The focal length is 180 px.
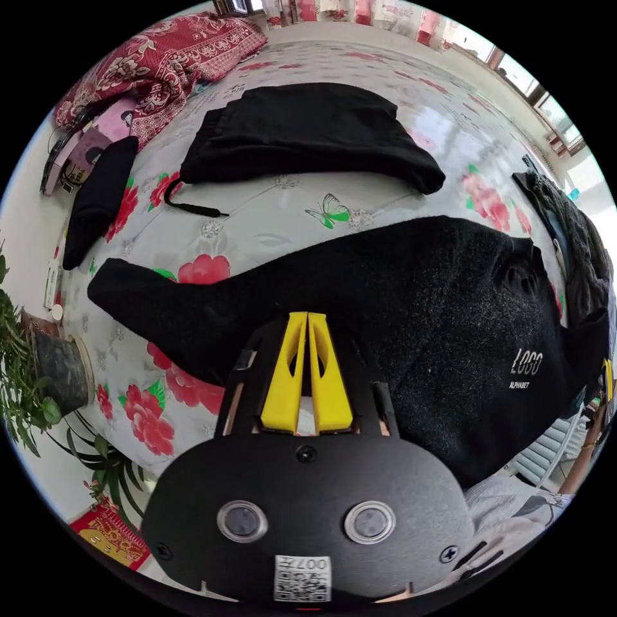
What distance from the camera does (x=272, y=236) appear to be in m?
0.210

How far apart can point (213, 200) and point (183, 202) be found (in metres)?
0.064

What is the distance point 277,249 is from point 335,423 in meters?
0.196

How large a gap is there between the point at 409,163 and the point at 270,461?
0.995 ft

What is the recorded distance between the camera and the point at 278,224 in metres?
0.211

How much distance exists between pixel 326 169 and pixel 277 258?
155 mm

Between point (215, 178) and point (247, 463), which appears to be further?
point (215, 178)

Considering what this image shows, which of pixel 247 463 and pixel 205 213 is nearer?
pixel 247 463

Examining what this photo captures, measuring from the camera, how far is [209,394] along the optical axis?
203 millimetres

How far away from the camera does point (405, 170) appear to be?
0.586 ft

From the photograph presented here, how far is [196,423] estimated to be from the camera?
201 millimetres

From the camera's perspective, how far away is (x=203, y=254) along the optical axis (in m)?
0.209

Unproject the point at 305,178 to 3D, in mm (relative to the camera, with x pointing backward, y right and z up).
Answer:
(-214, -8, 189)

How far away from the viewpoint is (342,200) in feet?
0.697

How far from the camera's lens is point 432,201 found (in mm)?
213

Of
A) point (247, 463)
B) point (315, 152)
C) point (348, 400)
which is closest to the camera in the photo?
point (247, 463)

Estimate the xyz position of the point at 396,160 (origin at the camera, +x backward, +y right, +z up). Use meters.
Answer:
(-0.169, 0.110, 0.197)

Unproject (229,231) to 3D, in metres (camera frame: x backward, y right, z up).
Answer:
(-0.211, -0.109, 0.109)

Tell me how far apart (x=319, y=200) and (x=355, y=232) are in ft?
0.215

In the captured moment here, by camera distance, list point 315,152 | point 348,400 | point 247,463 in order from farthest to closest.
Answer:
point 315,152
point 348,400
point 247,463

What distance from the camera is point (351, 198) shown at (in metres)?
0.212

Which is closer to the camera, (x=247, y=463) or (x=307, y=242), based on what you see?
(x=247, y=463)

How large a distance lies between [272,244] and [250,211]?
2.44 inches
